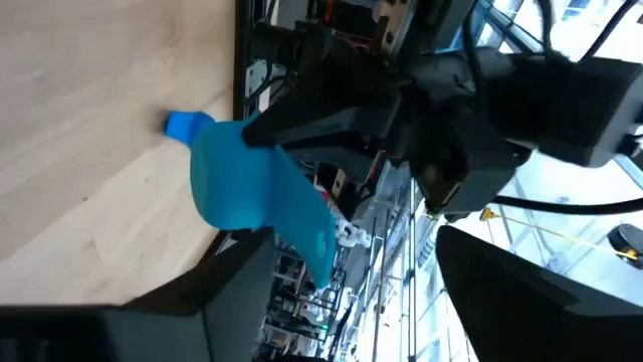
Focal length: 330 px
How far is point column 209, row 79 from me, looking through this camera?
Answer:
428 mm
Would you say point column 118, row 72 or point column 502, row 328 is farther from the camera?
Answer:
point column 118, row 72
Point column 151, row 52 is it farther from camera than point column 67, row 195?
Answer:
yep
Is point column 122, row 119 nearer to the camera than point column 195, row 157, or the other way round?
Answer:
point column 195, row 157
